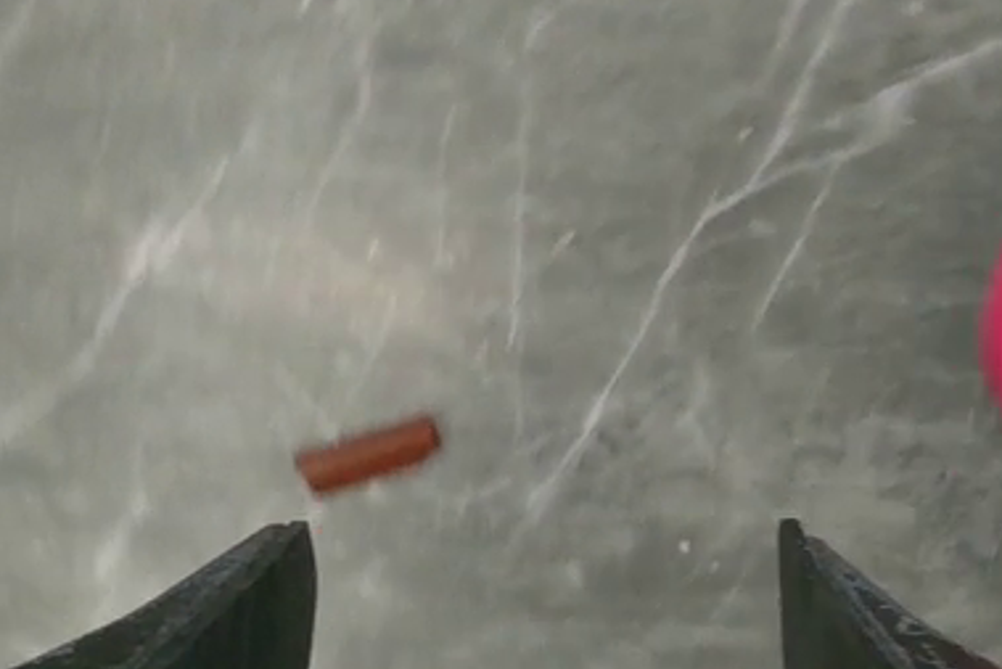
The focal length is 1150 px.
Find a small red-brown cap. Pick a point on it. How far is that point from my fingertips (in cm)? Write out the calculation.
Where the fingertips would meet: at (547, 548), depth ≈ 14.9 cm
Small red-brown cap: at (368, 456), depth ≈ 33.0 cm
Ahead = object depth - fingertip depth = 33.0 - 14.9 = 18.1 cm
Right of the fingertips ≈ -5.9 cm
Down from the fingertips ≈ -0.5 cm
Distance = sqrt(ahead^2 + right^2 + down^2) = sqrt(18.1^2 + (-5.9)^2 + (-0.5)^2) = 19.0 cm
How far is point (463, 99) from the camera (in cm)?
33.5
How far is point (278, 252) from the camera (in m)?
0.33
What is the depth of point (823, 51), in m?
0.35
